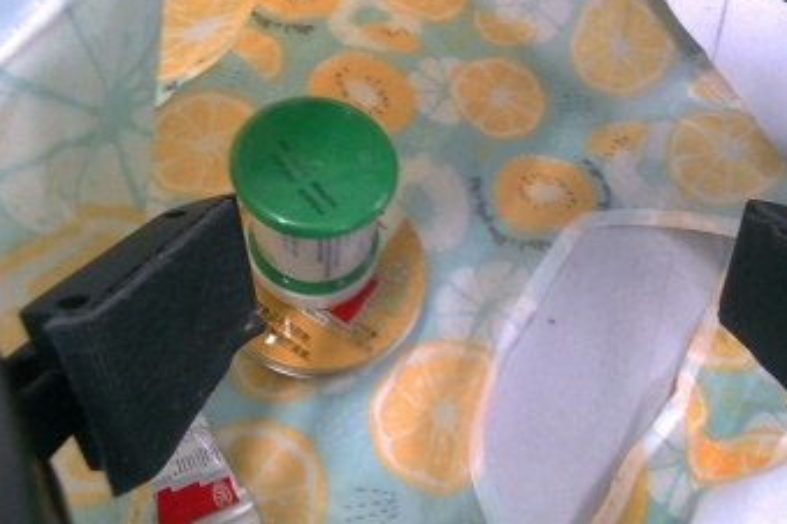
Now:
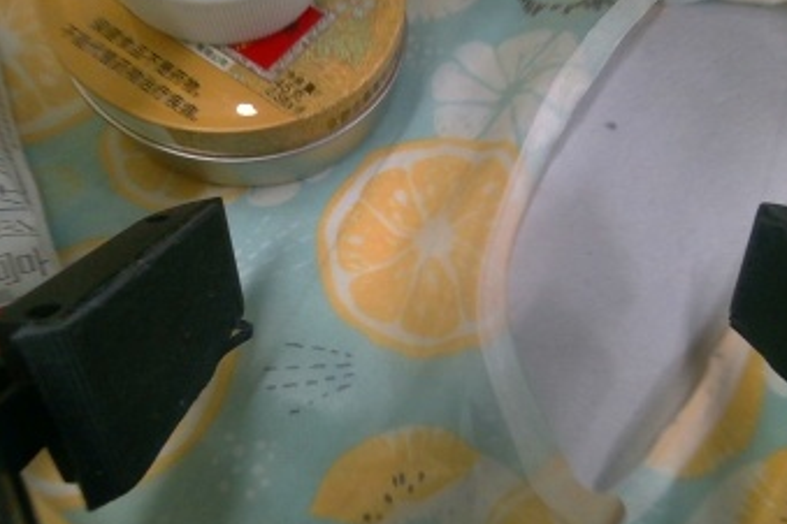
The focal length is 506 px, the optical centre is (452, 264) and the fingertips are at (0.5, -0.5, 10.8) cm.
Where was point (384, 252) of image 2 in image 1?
[411, 421]
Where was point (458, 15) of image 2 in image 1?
[451, 248]
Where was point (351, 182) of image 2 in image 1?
[388, 373]
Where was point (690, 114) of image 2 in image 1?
[601, 309]
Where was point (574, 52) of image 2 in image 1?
[527, 284]
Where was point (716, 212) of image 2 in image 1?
[619, 378]
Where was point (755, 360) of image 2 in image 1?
[642, 479]
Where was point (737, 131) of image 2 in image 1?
[631, 319]
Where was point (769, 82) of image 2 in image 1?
[652, 281]
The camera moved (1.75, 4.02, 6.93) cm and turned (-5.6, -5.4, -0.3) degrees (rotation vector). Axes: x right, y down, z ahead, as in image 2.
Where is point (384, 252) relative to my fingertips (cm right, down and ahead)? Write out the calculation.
In image 1: (411, 421)
Lens distortion: small
With the camera's turn undone = (411, 421) rotated by (5.6, 5.4, 0.3) degrees = (459, 368)
Parallax in y = 368 − 252 = 116 px
Pixels from centre = 368 − 264 = 104 px
Depth = (focal length × move down − pixels from centre × move ahead) ÷ parallax = (506 × 4.02 − 104 × 6.93) ÷ 116 = (2034.12 − 720.72) ÷ 116 = 1313.4 ÷ 116 = 11.3 cm
Right of the camera = (x − centre x) × depth ÷ focal length = (384 − 452) × 11.3 ÷ 506 = -1.5 cm
Down from the camera = (y − centre y) × depth ÷ focal length = (252 − 264) × 11.3 ÷ 506 = -0.3 cm
From the fingertips = (right, down, depth) − fingertips = (-1.5, -0.3, 11.3) − (0.5, -0.5, 10.8) = (-2.0, 0.2, 0.5) cm
Is that point where the fingertips would close? yes
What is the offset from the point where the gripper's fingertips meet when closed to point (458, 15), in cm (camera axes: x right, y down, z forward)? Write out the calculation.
In image 1: (451, 248)
Lens distortion: small
With the camera's turn undone = (451, 248) rotated by (5.6, 5.4, 0.3) degrees = (499, 198)
Parallax in y = 198 − 15 = 183 px
Pixels from centre = 198 − 264 = -66 px
Depth = (focal length × move down − pixels from centre × move ahead) ÷ parallax = (506 × 4.02 − (-66) × 6.93) ÷ 183 = (2034.12 − (-457.38)) ÷ 183 = 2491.5 ÷ 183 = 13.6 cm
Right of the camera = (x − centre x) × depth ÷ focal length = (458 − 452) × 13.6 ÷ 506 = 0.2 cm
Down from the camera = (y − centre y) × depth ÷ focal length = (15 − 264) × 13.6 ÷ 506 = -6.7 cm
From the fingertips = (right, down, depth) − fingertips = (0.2, -6.7, 13.6) − (0.5, -0.5, 10.8) = (-0.3, -6.2, 2.8) cm
Is that point where the fingertips would close? no
